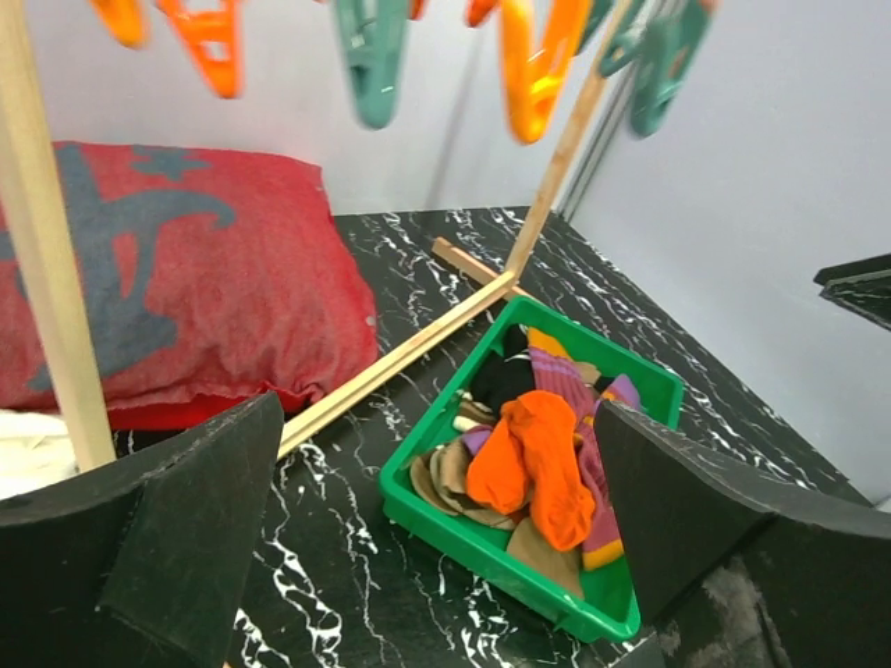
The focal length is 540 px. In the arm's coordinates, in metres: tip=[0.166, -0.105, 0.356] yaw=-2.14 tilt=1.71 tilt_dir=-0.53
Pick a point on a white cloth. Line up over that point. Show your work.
White cloth: at (35, 444)
Where the gripper would land: below the image
Offset right in the image ≈ -0.230 m
Offset up in the image ≈ 0.140 m
Image right, in the arm's axes = (cos(yaw), sin(yaw)) = (cos(-2.14), sin(-2.14)) = (-0.539, -0.842)
Image up, in the arm's axes = (-sin(yaw), cos(yaw)) = (0.842, -0.539)
Move = offset right * image right + offset up * image up = -0.230 * (-0.539, -0.842) + 0.140 * (0.842, -0.539) = (0.242, 0.118) m
Goal = tip + move = (0.166, -0.105) + (0.242, 0.118) = (0.408, 0.013) m
Distance to move = sqrt(0.242^2 + 0.118^2) = 0.269 m
Lined up before the move (within 0.02 m)? 0.269 >= 0.02, so no
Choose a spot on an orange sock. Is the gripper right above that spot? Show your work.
Orange sock: at (533, 430)
Where the gripper would land: below the image
Offset right in the image ≈ 0.164 m
Offset up in the image ≈ 0.235 m
Image right, in the arm's axes = (cos(yaw), sin(yaw)) = (cos(-2.14), sin(-2.14)) = (-0.539, -0.842)
Image up, in the arm's axes = (-sin(yaw), cos(yaw)) = (0.842, -0.539)
Move = offset right * image right + offset up * image up = 0.164 * (-0.539, -0.842) + 0.235 * (0.842, -0.539) = (0.109, -0.265) m
Goal = tip + move = (0.166, -0.105) + (0.109, -0.265) = (0.275, -0.370) m
Distance to move = sqrt(0.109^2 + (-0.265)^2) = 0.287 m
Lined up (within 0.02 m)? 0.287 >= 0.02, so no
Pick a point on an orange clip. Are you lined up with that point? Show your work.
Orange clip: at (533, 70)
Where the gripper would land: below the image
Offset right in the image ≈ 0.017 m
Offset up in the image ≈ 0.115 m
Image right, in the arm's axes = (cos(yaw), sin(yaw)) = (cos(-2.14), sin(-2.14)) = (-0.539, -0.842)
Image up, in the arm's axes = (-sin(yaw), cos(yaw)) = (0.842, -0.539)
Move = offset right * image right + offset up * image up = 0.017 * (-0.539, -0.842) + 0.115 * (0.842, -0.539) = (0.088, -0.076) m
Goal = tip + move = (0.166, -0.105) + (0.088, -0.076) = (0.254, -0.181) m
Distance to move = sqrt(0.088^2 + (-0.076)^2) = 0.116 m
Lined up (within 0.02 m)? 0.116 >= 0.02, so no
